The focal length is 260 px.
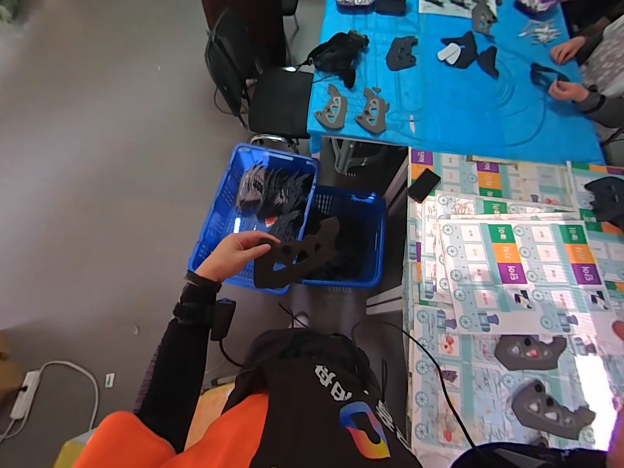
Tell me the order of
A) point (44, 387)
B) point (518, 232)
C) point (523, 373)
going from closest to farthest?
point (523, 373) → point (518, 232) → point (44, 387)

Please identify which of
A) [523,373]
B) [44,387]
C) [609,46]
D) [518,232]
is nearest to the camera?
[523,373]

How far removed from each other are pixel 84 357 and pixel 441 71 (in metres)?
2.40

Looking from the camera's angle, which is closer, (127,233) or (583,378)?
(583,378)

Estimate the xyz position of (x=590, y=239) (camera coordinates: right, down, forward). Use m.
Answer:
(1.082, 0.020, 1.020)

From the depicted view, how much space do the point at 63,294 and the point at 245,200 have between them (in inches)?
51.20

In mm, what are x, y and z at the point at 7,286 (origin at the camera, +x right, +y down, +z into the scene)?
(-1751, 302, 1506)

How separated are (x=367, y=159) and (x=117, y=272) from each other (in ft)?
5.90

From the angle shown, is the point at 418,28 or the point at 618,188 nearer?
the point at 618,188

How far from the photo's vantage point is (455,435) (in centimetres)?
76.9

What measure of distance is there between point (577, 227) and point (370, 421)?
3.900ft

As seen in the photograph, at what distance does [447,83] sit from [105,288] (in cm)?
217.2

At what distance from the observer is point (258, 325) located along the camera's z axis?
1681 millimetres

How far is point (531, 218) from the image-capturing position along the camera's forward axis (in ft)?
3.28

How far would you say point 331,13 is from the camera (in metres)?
1.33

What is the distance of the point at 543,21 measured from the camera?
136.7 centimetres

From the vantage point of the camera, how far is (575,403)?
821 mm

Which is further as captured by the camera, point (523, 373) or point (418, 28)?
point (418, 28)

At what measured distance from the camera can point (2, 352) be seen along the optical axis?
1.43m

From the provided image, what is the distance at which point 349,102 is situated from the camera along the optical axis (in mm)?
1133

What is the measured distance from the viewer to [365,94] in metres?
1.15

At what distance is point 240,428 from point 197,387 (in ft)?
0.71

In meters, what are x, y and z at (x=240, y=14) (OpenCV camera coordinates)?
(-0.392, -1.200, 1.432)
